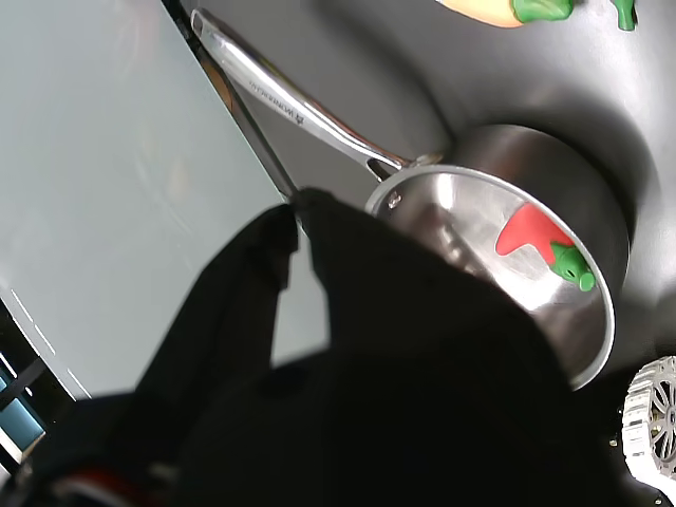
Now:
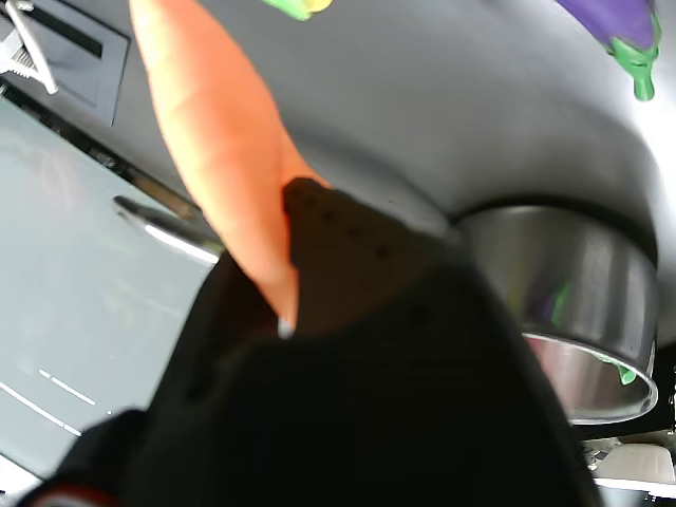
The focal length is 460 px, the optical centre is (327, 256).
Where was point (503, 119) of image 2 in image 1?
[516, 41]
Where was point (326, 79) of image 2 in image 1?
out of view
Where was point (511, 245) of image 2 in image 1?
[500, 141]
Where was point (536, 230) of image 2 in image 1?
[523, 138]
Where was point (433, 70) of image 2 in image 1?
out of view
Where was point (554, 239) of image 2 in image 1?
[537, 146]
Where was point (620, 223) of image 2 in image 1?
[601, 174]
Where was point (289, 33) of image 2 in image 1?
out of view
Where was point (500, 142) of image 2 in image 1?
[510, 63]
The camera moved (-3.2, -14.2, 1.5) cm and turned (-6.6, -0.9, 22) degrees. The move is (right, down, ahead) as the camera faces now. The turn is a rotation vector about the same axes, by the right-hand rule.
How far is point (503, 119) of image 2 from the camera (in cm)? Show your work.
Match in image 1: (516, 41)
Lens distortion: too large to triangulate
Estimated depth ≈ 22.6 cm
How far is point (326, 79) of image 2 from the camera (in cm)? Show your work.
Match in image 1: out of view, so can't triangulate
Estimated depth ≈ 25.5 cm
